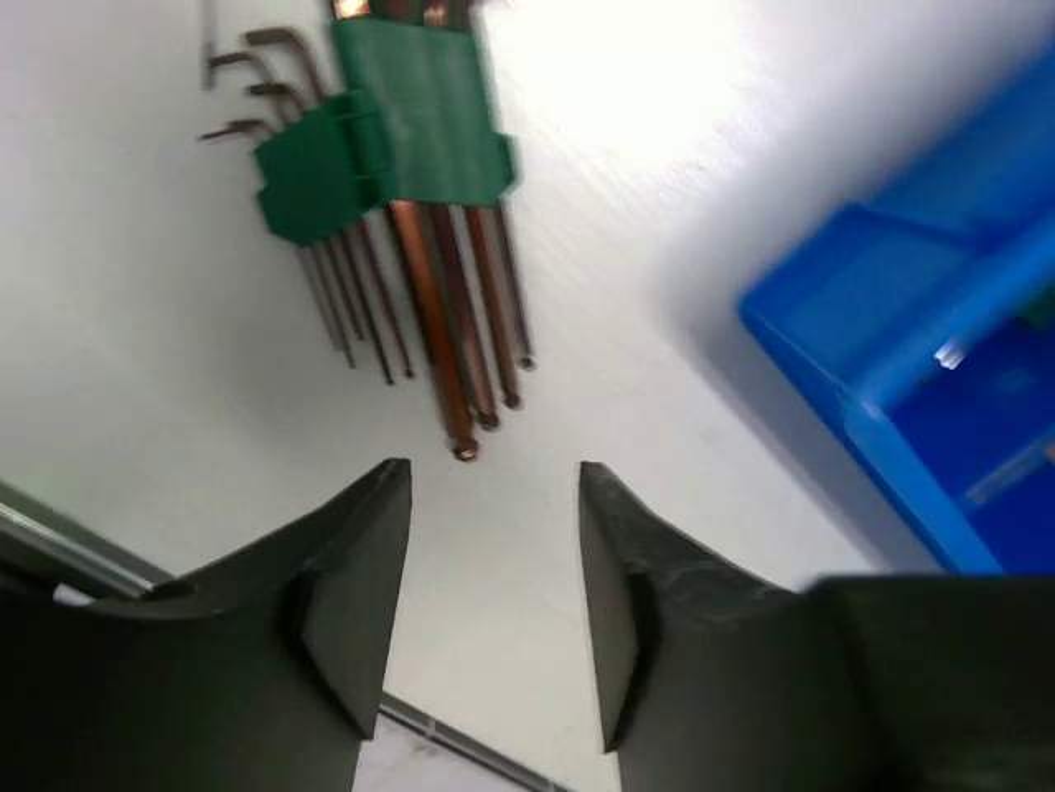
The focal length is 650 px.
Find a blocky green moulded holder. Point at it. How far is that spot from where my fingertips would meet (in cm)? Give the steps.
Where the fingertips would meet: at (491, 475), depth ≈ 14.9 cm
Blocky green moulded holder: at (407, 136), depth ≈ 19.1 cm
Forward = object depth − fingertip depth = 19.1 − 14.9 = 4.2 cm
Right of the fingertips ≈ -2.6 cm
Down from the fingertips ≈ -9.5 cm
Total distance = √(forward² + right² + down²) = √(4.2² + (-2.6)² + (-9.5)²) = 10.7 cm
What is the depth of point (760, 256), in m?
0.24
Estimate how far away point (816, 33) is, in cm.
20.4
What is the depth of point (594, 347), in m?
0.25
